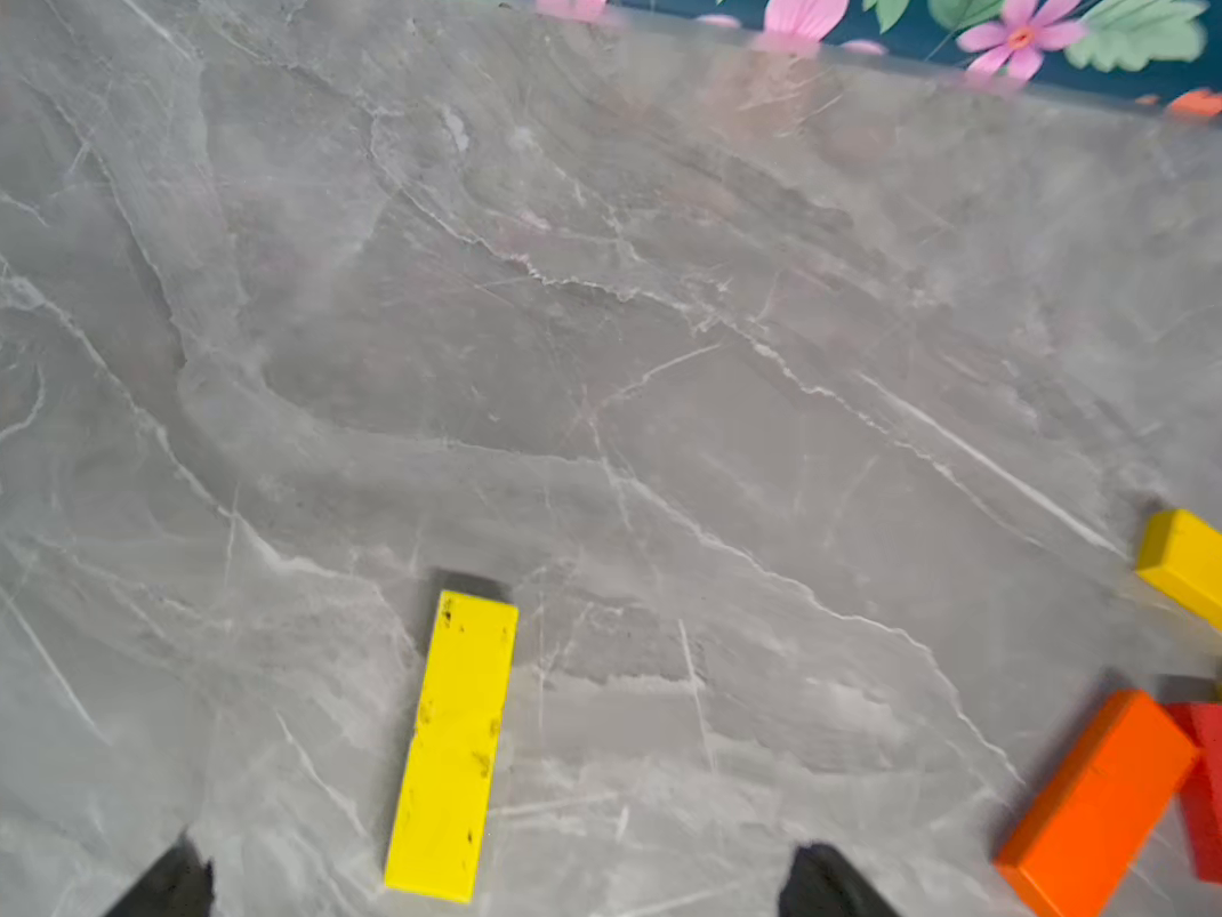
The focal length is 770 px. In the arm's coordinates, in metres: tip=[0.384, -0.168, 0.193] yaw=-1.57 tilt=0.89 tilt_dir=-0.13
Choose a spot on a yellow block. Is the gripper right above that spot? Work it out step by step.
Yellow block: at (452, 747)
Going straight down, the gripper lands at: (434, 839)
Gap right in the image ≈ 0.005 m
Gap up in the image ≈ 0.026 m
Image right, in the arm's axes = (cos(yaw), sin(yaw)) = (cos(-1.57), sin(-1.57)) = (0.001, -1.000)
Image up, in the arm's axes = (-sin(yaw), cos(yaw)) = (1.000, 0.001)
Move = gap right × image right + gap up × image up = 0.005 × (0.001, -1.000) + 0.026 × (1.000, 0.001) = (0.026, -0.005) m
Goal = tip + move = (0.384, -0.168) + (0.026, -0.005) = (0.410, -0.173) m
Distance to move = √(0.026² + (-0.005)²) = 0.026 m
Lined up (within 0.02 m)? 0.026 ≥ 0.02, so no
